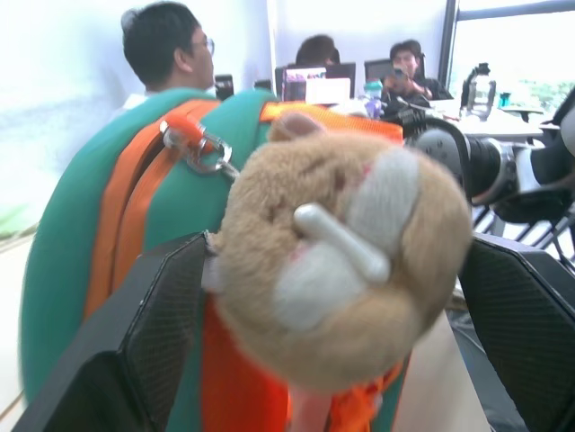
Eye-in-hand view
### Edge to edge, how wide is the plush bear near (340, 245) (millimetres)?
61 mm

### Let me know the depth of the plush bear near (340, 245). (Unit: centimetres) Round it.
8 cm

